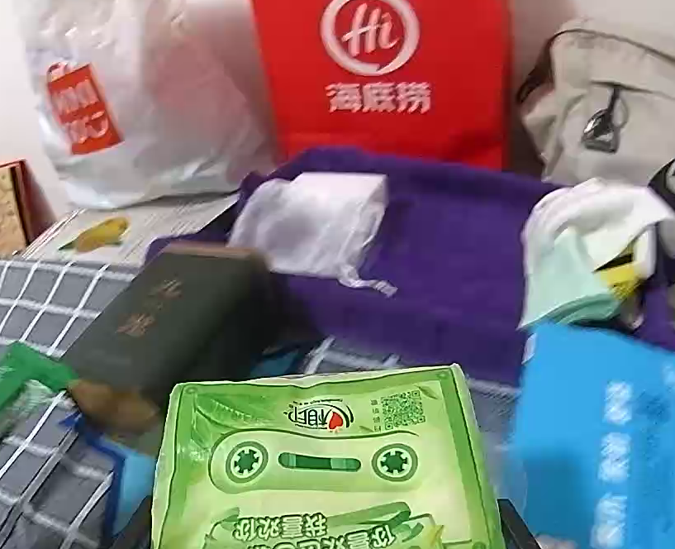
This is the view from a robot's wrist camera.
Need depth of pixel column 428, row 432 from the camera.
approximately 10.8 centimetres
Which one is deeper in the image, pixel column 409, row 175 or pixel column 26, row 83?
pixel column 26, row 83
Depth difference? pixel column 96, row 73 vs. pixel column 444, row 489.
approximately 31.6 centimetres
How far from the camera would you say pixel column 87, row 276 is?
approximately 39.2 centimetres
What depth does the camera see pixel column 130, row 60 at?
approximately 40.8 centimetres
